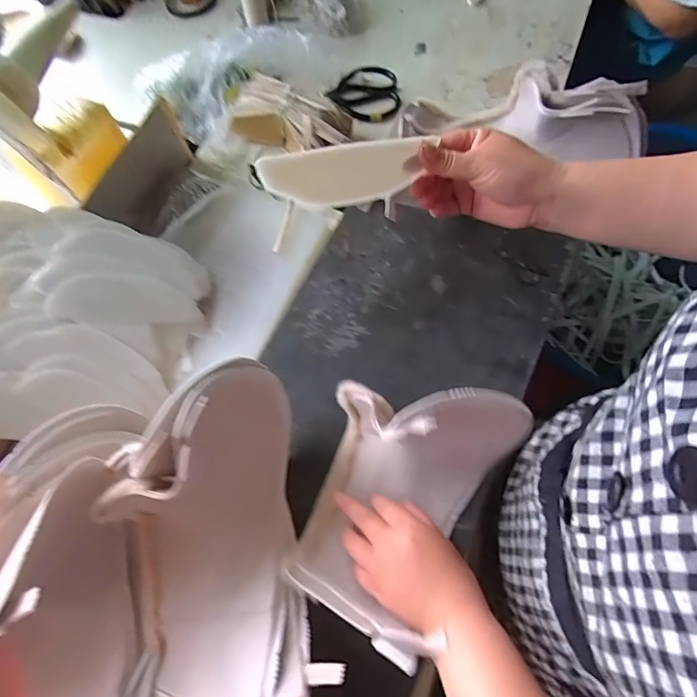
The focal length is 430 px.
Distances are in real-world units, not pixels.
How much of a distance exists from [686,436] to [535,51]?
29.14 inches

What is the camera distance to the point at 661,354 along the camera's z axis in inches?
9.28

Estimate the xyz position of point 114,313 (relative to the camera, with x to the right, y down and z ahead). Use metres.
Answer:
(-0.264, -0.039, 0.488)

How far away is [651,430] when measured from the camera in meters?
0.22

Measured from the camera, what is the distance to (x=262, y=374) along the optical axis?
17.01 inches

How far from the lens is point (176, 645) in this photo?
389 mm

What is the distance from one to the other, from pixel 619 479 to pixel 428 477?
0.23 meters

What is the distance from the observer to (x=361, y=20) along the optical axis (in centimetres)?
73.7

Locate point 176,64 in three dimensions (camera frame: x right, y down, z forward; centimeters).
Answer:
(-23.3, -38.5, 58.9)

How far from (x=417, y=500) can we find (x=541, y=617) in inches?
5.61

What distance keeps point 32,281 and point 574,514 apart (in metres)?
0.55

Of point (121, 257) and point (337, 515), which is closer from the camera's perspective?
point (337, 515)

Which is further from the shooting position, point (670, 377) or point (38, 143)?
point (38, 143)

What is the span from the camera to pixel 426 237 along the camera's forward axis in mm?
550

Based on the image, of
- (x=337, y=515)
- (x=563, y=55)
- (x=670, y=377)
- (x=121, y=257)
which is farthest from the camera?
(x=563, y=55)

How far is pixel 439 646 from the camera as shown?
323mm

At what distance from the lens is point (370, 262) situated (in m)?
0.55

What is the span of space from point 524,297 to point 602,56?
582mm

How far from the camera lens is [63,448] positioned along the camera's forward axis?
42.8cm

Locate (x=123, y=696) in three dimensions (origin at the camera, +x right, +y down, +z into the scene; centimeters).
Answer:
(-18.9, 29.3, 36.6)

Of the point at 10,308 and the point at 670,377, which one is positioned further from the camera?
the point at 10,308

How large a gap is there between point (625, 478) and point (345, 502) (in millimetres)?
268

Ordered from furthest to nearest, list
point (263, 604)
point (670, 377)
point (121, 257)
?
point (121, 257)
point (263, 604)
point (670, 377)
